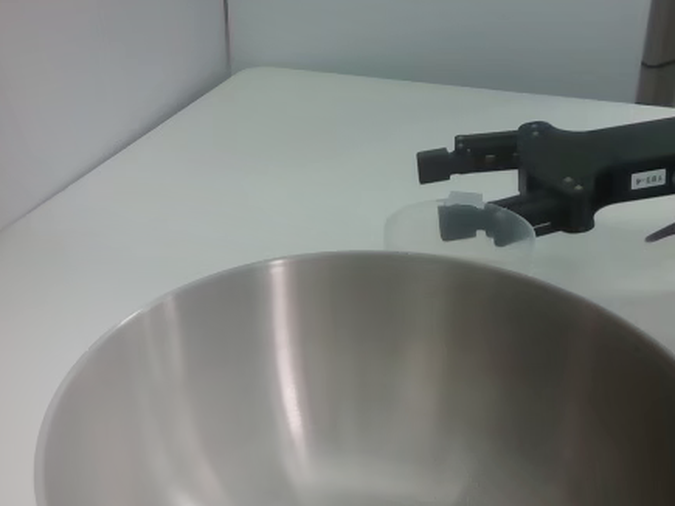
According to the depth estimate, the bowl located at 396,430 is 16.1 inches from the camera.
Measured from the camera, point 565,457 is 14.8 inches away.
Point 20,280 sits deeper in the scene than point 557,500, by 7.3 inches.
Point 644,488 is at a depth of 13.5 inches.
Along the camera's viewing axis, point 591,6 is 33.9 inches out.
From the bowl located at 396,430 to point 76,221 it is 12.4 inches.
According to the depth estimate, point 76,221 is 24.8 inches from the camera.
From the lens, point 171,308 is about 14.4 inches away.
